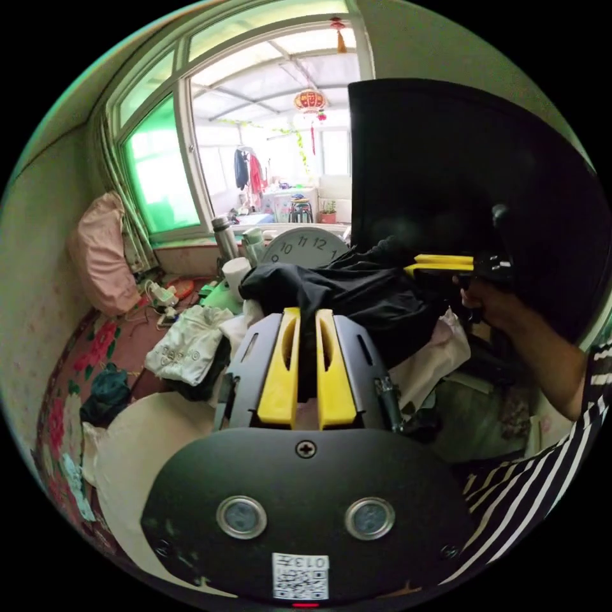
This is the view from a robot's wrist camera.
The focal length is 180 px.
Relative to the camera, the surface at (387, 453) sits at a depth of four centimetres.
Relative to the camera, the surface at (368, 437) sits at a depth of five centimetres.
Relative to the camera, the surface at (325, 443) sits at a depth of five centimetres.
